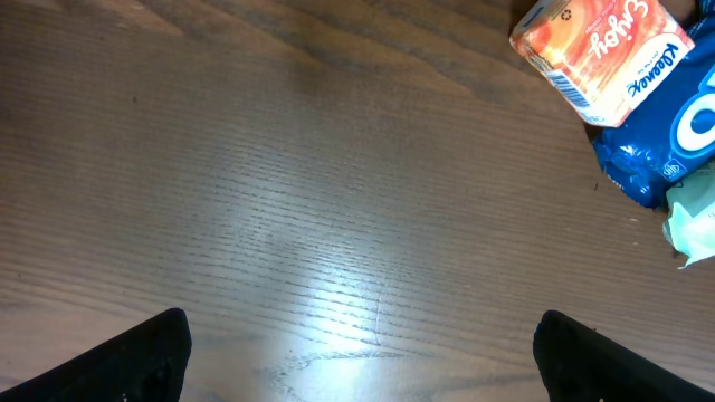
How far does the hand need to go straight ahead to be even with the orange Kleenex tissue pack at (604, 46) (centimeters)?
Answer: 11.7 cm.
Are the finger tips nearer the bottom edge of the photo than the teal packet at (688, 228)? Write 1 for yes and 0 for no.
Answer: 1.
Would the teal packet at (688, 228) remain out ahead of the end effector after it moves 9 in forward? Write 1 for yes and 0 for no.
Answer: 0
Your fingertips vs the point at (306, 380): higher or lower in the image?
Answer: Higher.
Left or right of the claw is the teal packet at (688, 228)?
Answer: Right.
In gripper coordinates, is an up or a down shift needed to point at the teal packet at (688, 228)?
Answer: Down.
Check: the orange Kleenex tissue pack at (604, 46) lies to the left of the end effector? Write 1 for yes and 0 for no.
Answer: 0
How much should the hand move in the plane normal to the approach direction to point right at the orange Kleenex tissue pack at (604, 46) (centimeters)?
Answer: 11.8 cm to the right and 6.3 cm up.
